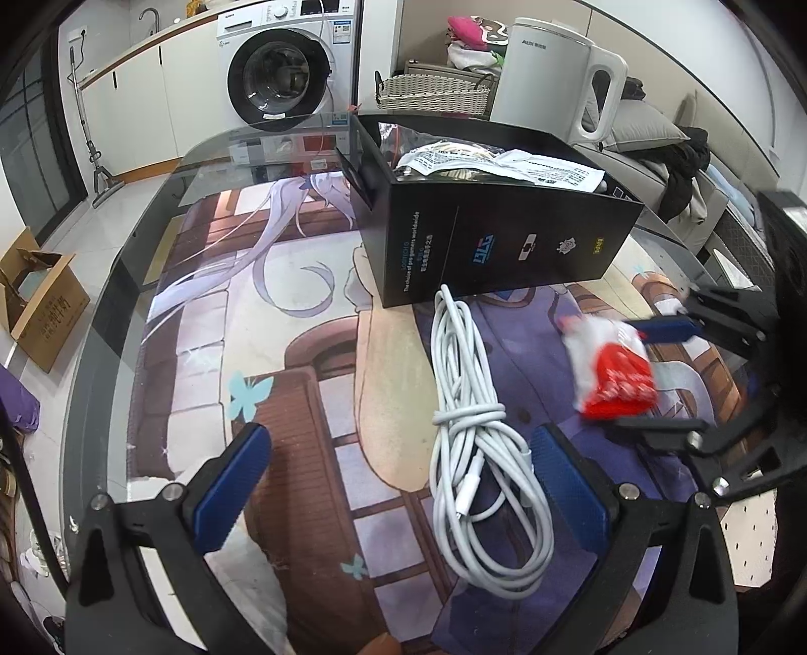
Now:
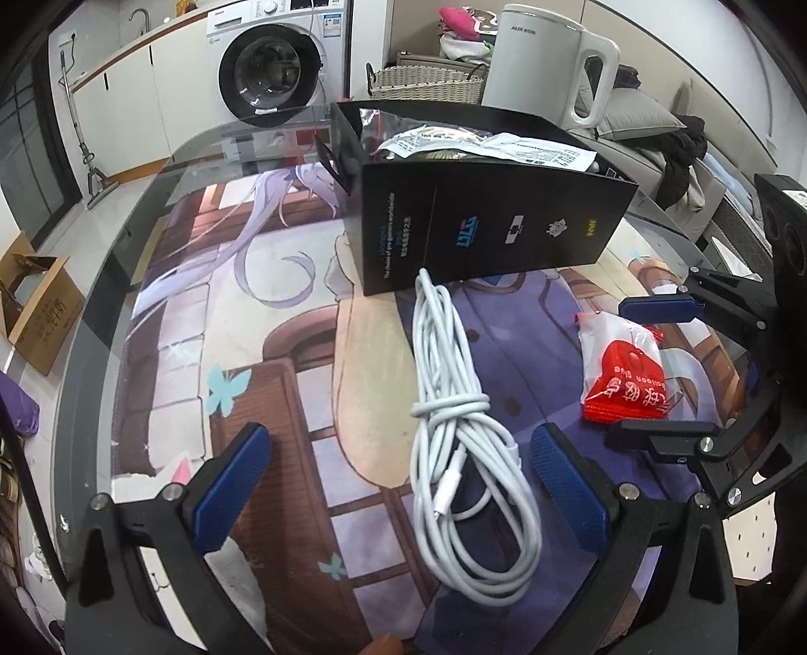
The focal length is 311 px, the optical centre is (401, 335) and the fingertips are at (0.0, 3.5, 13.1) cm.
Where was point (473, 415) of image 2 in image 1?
[491, 423]
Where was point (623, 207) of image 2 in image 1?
[629, 226]
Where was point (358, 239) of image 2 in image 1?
[381, 254]
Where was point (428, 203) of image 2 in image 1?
[450, 222]
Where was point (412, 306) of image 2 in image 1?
[430, 318]
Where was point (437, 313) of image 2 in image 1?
[460, 328]
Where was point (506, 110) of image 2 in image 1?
[517, 127]
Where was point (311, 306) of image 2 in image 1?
[331, 316]
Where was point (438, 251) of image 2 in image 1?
[454, 267]
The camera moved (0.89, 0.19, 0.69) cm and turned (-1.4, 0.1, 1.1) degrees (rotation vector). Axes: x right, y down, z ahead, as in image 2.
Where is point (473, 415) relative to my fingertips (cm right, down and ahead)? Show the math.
Match in image 1: (491, 423)
Lens distortion: too large to triangulate
Estimated depth ≈ 10.1 cm
Right of the camera = (x − centre x) × depth / focal length = (473 − 401) × 10.1 / 311 = 2.3 cm
Down from the camera = (y − centre y) × depth / focal length = (415 − 335) × 10.1 / 311 = 2.6 cm
Offset = (right, down, depth) − fingertips = (2.3, 2.6, 10.1) − (0.0, 3.5, 13.1) = (2.3, -0.9, -3.0) cm
If I closed now, would that point be between the fingertips? maybe
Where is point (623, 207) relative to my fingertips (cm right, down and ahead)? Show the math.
Match in image 1: (629, 226)
Lens distortion: too large to triangulate
Estimated depth ≈ 15.3 cm
Right of the camera ≈ 14.6 cm
Down from the camera ≈ -8.4 cm
Offset = (right, down, depth) − fingertips = (14.6, -8.4, 15.3) − (0.0, 3.5, 13.1) = (14.6, -11.9, 2.2) cm
If I closed now, would that point be between the fingertips? no
